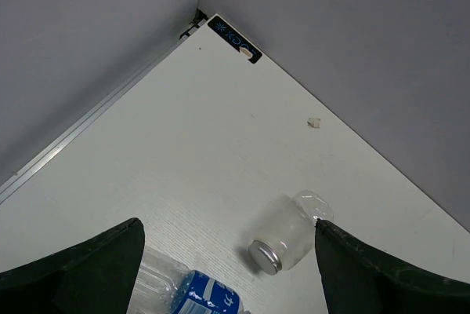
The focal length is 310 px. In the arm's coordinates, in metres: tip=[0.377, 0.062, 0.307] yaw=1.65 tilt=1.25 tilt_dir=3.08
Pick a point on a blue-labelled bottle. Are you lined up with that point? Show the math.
Blue-labelled bottle: pixel (202, 310)
Going straight down, the gripper lands at: (153, 273)
Gap right in the image ≈ 0.053 m
Gap up in the image ≈ -0.044 m
Image right, in the arm's axes = (cos(yaw), sin(yaw)) = (cos(1.65), sin(1.65)) = (-0.079, 0.997)
Image up, in the arm's axes = (-sin(yaw), cos(yaw)) = (-0.997, -0.079)
Move = gap right × image right + gap up × image up = 0.053 × (-0.079, 0.997) + (-0.044) × (-0.997, -0.079) = (0.040, 0.056) m
Target = tip + move = (0.377, 0.062) + (0.040, 0.056) = (0.417, 0.118) m
Distance to move = √(0.040² + 0.056²) = 0.069 m
Lined up (within 0.02 m)? 0.069 ≥ 0.02, so no
